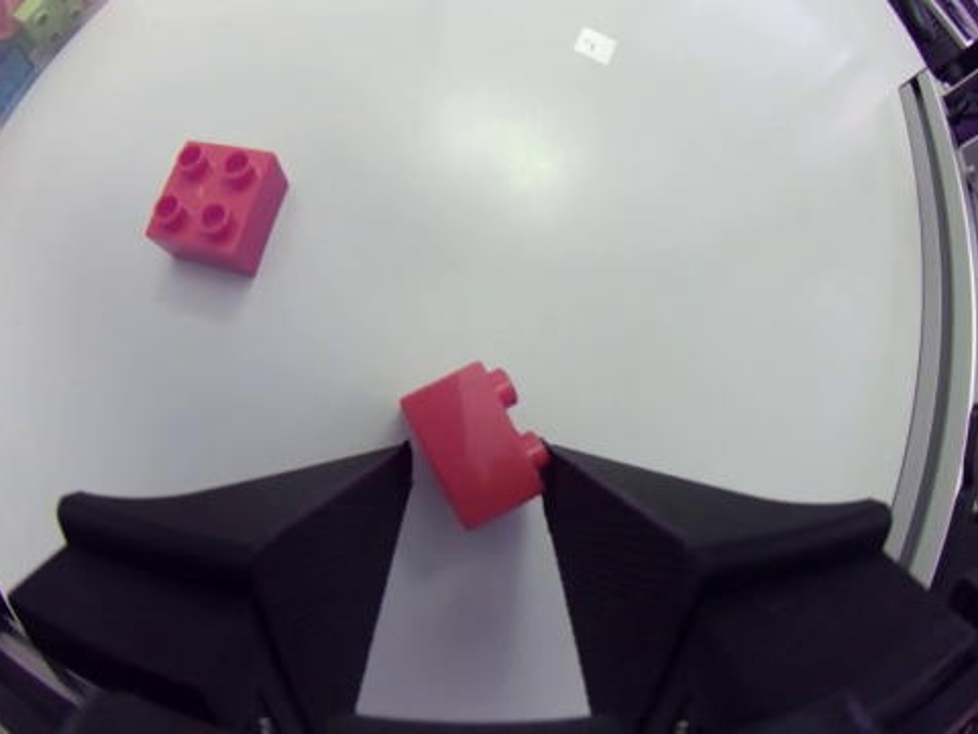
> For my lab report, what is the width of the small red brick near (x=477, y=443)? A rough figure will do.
approximately 20 mm
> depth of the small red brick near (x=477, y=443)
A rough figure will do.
approximately 97 mm
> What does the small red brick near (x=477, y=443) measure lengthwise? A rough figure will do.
approximately 32 mm
